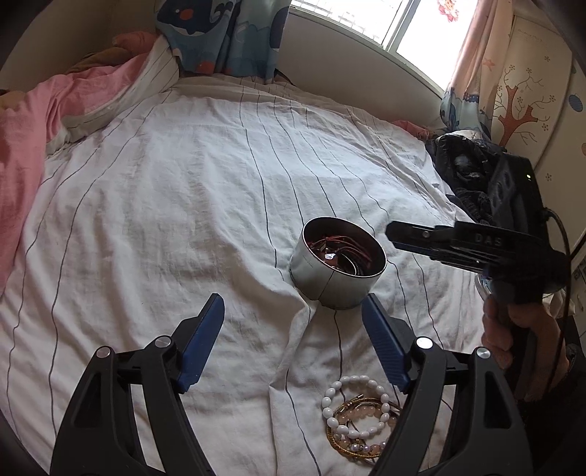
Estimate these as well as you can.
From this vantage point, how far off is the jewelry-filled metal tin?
196 mm.

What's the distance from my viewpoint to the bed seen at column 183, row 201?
225 mm.

